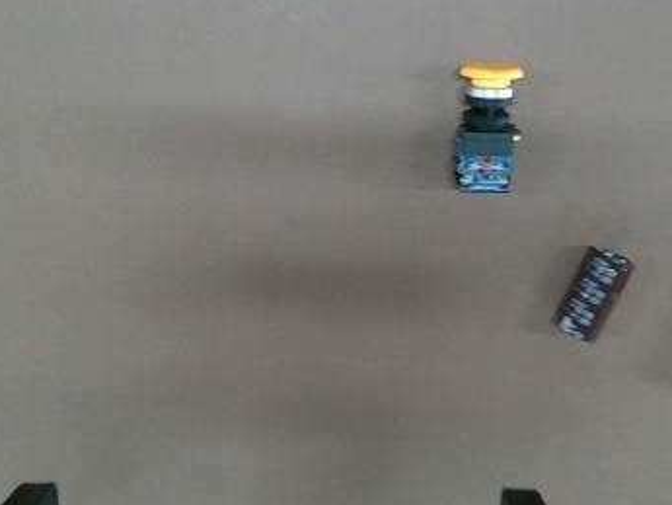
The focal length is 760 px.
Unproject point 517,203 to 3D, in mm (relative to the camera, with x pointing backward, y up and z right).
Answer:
(-516, 34, 124)

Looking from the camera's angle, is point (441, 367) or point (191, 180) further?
point (441, 367)

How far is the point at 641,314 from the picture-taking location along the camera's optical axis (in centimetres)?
54.3

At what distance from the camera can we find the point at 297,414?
573 millimetres

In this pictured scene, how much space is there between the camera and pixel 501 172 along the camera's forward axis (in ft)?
1.573

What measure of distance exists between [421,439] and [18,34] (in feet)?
1.326

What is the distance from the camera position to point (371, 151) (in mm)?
504

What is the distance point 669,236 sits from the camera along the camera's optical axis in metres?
0.523

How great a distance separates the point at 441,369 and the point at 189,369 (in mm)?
186

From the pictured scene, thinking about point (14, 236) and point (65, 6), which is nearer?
point (65, 6)

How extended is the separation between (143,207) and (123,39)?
0.113 metres

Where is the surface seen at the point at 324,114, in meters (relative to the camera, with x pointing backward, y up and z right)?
(-0.496, 0.092, -0.008)

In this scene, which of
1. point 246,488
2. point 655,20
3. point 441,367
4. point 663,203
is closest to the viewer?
point 655,20

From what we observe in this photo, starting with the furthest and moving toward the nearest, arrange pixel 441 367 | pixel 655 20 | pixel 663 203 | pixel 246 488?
pixel 246 488
pixel 441 367
pixel 663 203
pixel 655 20

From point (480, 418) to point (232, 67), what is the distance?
1.029 feet

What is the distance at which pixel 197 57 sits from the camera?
485mm

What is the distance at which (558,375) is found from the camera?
56.0cm

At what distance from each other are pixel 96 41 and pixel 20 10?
51 millimetres

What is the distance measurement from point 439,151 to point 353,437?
0.752 feet

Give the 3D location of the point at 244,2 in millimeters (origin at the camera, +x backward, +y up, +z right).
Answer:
(-473, 158, -58)

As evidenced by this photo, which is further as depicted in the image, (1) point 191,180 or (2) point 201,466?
(2) point 201,466

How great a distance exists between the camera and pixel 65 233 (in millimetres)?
526

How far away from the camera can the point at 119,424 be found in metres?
0.577
